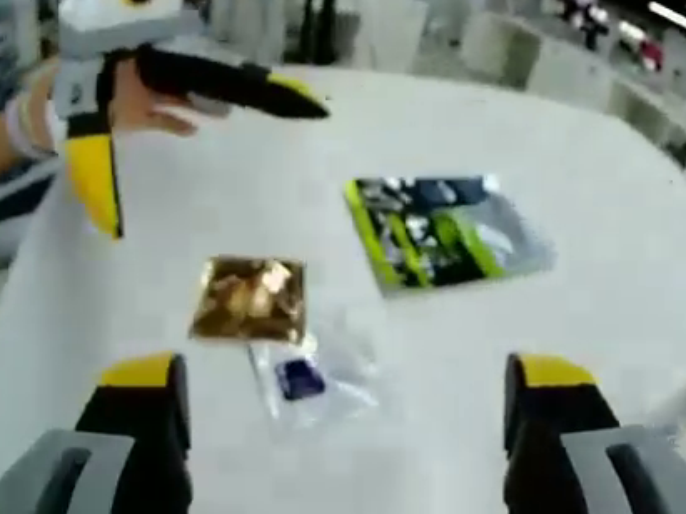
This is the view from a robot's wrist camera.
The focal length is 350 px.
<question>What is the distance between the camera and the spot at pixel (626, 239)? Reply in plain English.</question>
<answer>0.308 meters from the camera.</answer>
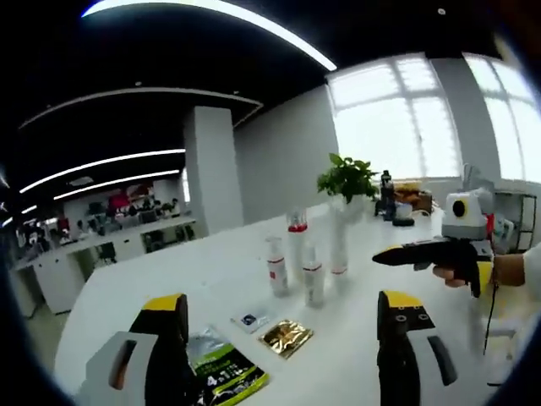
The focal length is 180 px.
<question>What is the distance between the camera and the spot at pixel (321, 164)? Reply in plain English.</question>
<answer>2.463 meters from the camera.</answer>
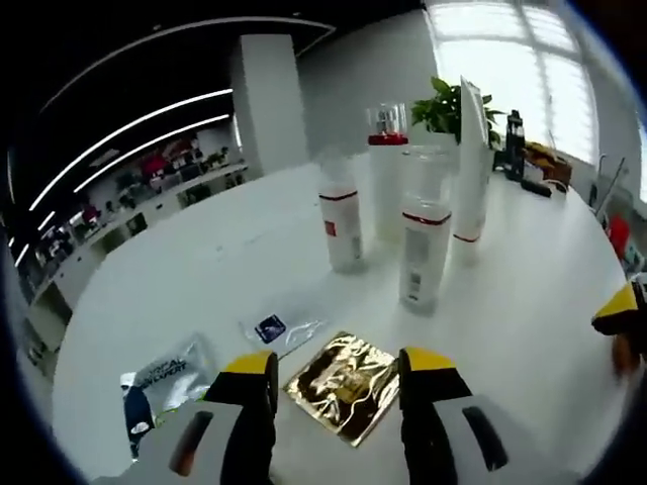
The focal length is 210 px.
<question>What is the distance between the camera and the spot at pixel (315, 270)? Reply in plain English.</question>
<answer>0.229 meters from the camera.</answer>
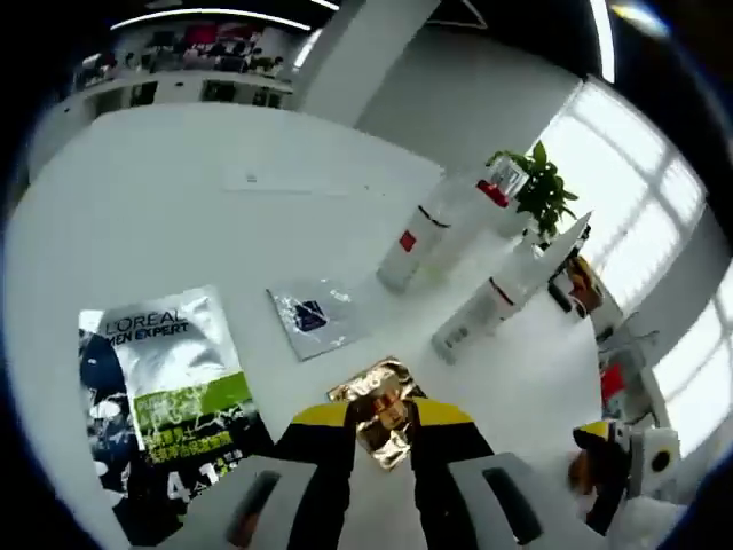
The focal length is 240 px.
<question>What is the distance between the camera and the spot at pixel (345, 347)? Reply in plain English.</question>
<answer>0.190 meters from the camera.</answer>
